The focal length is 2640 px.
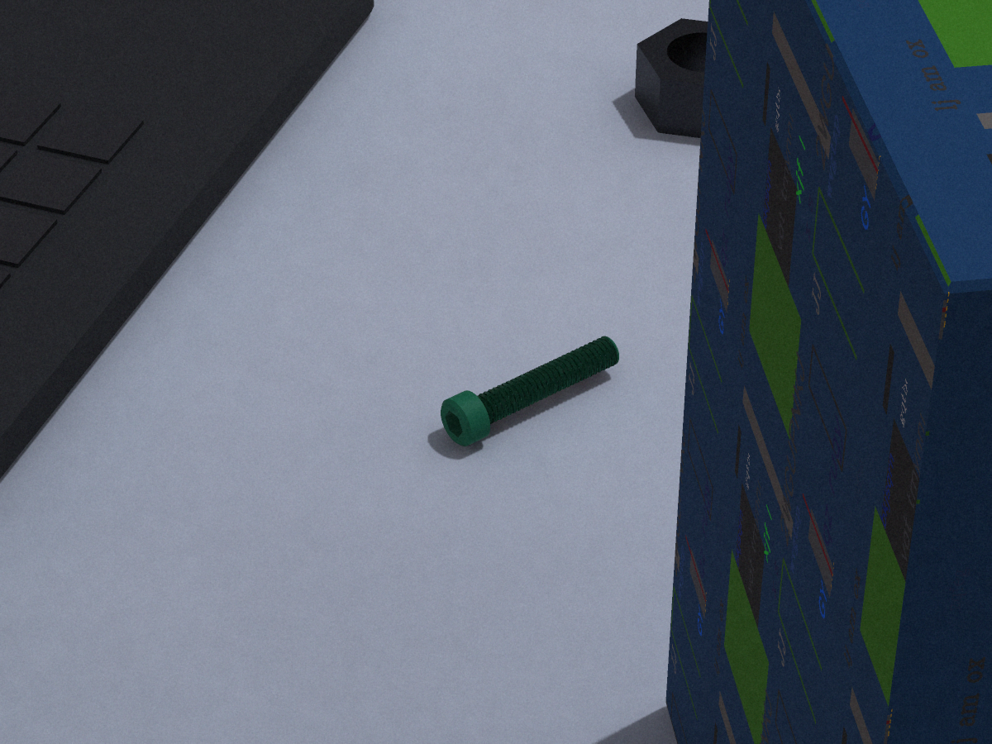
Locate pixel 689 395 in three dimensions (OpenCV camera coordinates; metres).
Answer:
(0.028, 0.003, 0.385)

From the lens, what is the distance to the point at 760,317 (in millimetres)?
334

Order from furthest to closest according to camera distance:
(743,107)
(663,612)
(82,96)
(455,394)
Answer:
1. (82,96)
2. (455,394)
3. (663,612)
4. (743,107)

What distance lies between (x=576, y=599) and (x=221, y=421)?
8.0 centimetres

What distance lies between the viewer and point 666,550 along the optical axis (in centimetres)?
45.8

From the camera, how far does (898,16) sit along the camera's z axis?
0.29 metres

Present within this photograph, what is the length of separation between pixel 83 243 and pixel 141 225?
12 millimetres

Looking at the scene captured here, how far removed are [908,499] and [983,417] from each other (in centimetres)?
1.4

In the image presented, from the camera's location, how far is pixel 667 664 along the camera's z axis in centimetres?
43.6

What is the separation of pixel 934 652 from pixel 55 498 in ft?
0.73

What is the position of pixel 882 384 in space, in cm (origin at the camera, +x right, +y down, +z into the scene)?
(4.1, 0.1, 27.8)

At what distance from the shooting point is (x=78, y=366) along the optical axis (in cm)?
49.0

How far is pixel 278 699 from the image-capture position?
42.9 cm

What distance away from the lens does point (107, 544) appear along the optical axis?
459mm

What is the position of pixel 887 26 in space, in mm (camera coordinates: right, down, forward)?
(43, -38, 291)

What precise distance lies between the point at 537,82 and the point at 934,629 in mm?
314

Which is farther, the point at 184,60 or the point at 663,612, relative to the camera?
the point at 184,60

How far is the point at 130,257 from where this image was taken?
50.6 cm

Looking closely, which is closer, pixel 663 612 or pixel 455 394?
pixel 663 612

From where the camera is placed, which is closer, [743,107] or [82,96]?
[743,107]

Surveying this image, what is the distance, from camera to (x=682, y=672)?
1.346 ft

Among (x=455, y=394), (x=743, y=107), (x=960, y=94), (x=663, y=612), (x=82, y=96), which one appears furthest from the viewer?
(x=82, y=96)

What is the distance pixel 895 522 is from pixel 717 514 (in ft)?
0.31
